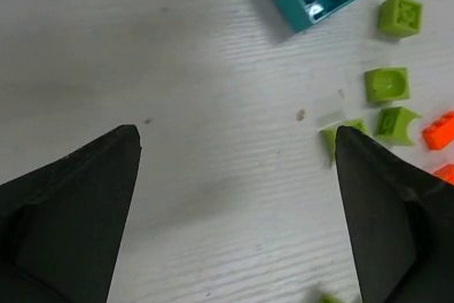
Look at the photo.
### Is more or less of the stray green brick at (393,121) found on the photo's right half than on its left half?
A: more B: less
A

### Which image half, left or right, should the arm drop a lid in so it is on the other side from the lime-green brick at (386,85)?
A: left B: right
A

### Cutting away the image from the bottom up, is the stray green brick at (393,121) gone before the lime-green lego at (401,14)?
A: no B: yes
B

